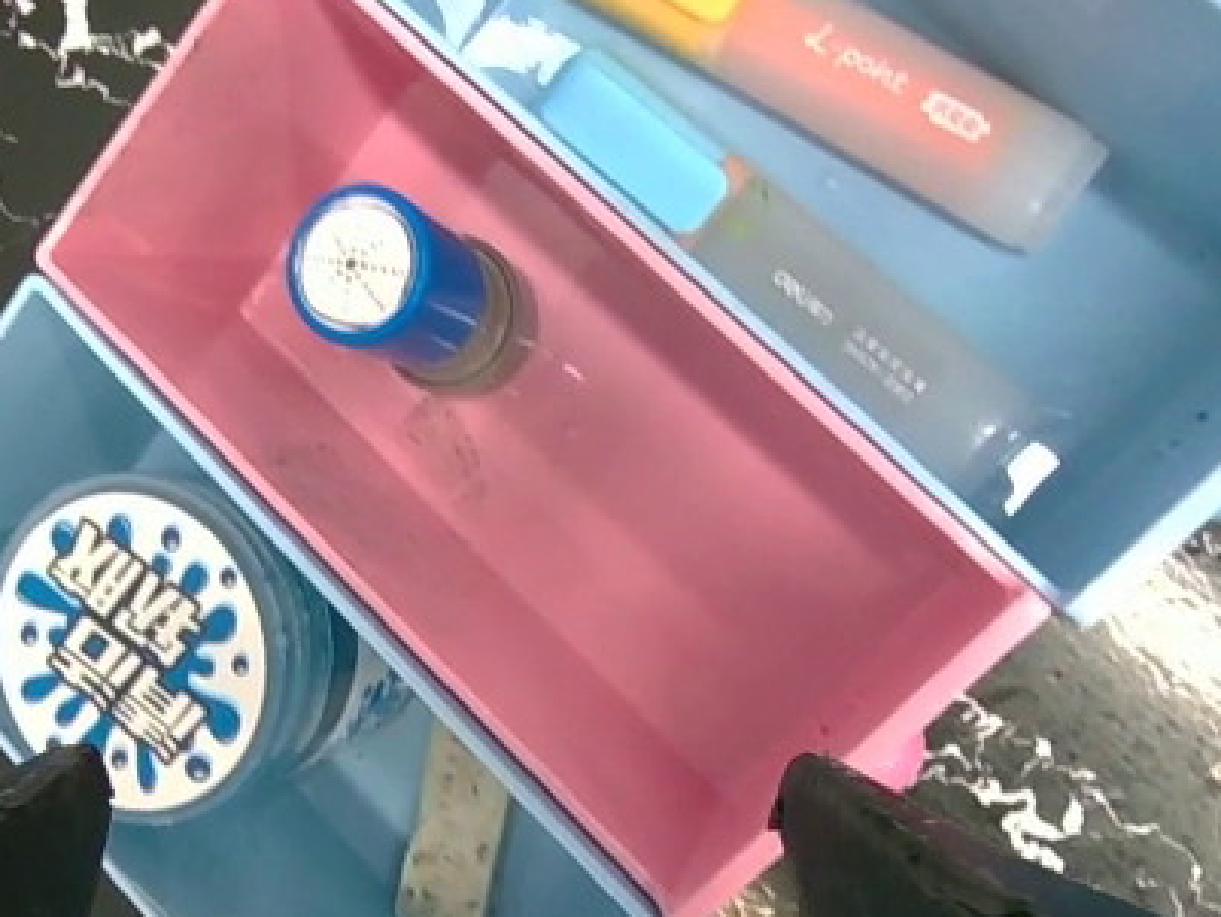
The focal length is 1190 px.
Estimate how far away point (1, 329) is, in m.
0.217
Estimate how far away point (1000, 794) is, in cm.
24.0
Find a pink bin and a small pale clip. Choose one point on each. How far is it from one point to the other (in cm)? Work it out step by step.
Pink bin: pixel (700, 590), depth: about 25.2 cm
Small pale clip: pixel (457, 839), depth: about 25.9 cm
Offset in the image plane: about 7.5 cm
Depth offset = 25.9 - 25.2 = 0.7 cm
Straight-line distance = sqrt(offset in the image plane^2 + depth offset^2) = sqrt(7.5^2 + 0.7^2) = 7.5 cm
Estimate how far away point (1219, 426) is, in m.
0.176
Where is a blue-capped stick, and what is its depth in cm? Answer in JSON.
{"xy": [760, 268], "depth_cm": 22.9}
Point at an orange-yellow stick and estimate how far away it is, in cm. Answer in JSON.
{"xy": [818, 56], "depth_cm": 22.2}
